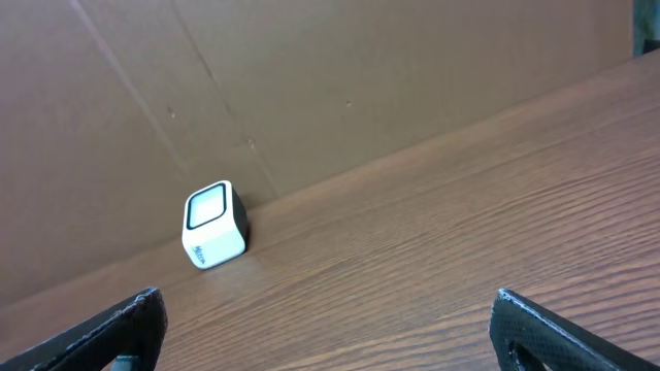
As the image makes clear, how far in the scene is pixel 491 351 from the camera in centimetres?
25.0

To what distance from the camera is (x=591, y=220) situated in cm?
31.5

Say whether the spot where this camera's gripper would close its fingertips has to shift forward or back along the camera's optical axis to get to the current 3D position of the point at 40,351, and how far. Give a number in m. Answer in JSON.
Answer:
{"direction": "back", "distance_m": 0.035}

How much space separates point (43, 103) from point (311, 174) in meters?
0.494

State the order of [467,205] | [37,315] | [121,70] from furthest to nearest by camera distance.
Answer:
[37,315] → [121,70] → [467,205]

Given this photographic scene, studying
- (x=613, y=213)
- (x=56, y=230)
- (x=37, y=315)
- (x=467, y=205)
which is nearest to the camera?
(x=613, y=213)

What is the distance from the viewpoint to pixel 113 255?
0.733 metres

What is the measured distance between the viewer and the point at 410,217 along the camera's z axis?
0.434m

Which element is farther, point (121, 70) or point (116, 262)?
point (116, 262)

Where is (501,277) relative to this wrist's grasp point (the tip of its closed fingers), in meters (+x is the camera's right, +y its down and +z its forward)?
(0.159, 0.050, 0.208)

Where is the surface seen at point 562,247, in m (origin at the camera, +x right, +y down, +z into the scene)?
(0.215, 0.058, 0.303)

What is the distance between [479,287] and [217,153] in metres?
0.500

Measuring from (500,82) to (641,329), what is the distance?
0.454 metres

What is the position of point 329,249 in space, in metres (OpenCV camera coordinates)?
(0.003, 0.088, 0.448)

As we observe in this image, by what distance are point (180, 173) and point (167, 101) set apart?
14.0cm

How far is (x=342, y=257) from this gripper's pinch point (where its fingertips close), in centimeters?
33.4

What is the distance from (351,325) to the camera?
0.325 m

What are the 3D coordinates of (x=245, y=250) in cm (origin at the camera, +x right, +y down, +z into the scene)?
(-13.0, 10.7, 53.8)

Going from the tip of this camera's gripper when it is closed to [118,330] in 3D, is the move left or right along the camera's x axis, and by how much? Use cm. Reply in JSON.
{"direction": "left", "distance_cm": 4.7}

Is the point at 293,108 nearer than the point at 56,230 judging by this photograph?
Yes

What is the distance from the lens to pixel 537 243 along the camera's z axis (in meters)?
0.317

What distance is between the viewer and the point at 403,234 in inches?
16.18

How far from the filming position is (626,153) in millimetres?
375

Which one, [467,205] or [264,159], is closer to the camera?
[467,205]

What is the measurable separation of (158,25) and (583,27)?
0.688m

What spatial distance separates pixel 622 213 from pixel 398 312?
22.7 centimetres

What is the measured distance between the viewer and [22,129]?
60.8 cm
